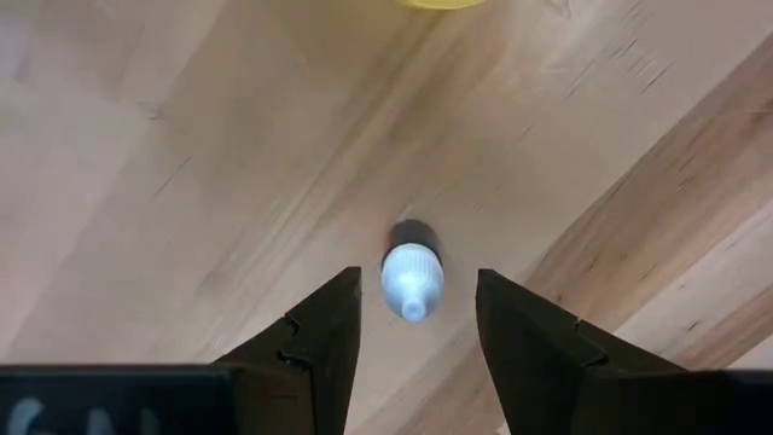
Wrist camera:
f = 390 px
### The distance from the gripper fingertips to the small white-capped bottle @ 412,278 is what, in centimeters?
0.9 cm

